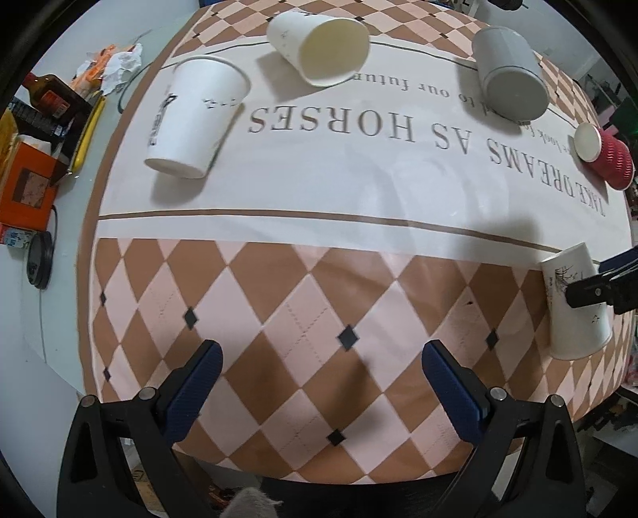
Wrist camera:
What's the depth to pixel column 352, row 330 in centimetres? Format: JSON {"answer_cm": 19.9}
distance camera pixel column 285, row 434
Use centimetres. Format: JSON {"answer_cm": 19.3}
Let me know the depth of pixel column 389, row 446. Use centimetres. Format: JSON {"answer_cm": 18.8}
